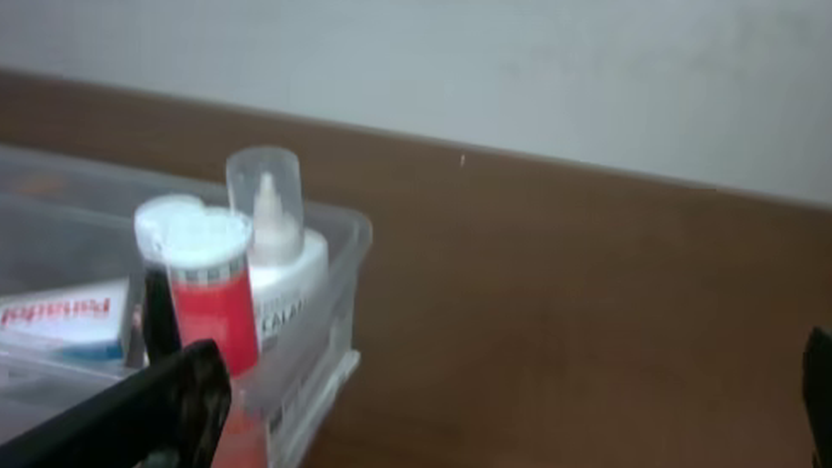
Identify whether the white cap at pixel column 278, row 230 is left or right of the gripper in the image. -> Left.
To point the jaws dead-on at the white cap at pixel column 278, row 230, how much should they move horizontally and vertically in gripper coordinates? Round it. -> 0.10 meters to the left, 0.06 meters down.
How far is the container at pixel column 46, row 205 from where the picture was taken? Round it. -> 0.33 meters.
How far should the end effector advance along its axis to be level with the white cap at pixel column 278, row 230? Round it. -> 0.14 meters.
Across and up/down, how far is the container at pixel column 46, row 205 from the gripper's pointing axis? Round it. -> 0.27 meters to the left, 0.09 meters down.
